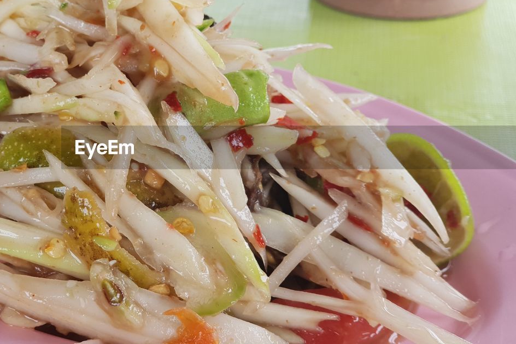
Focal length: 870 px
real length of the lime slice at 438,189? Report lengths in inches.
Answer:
roughly 1.5 inches
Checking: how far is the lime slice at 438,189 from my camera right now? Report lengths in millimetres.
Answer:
roughly 267 millimetres
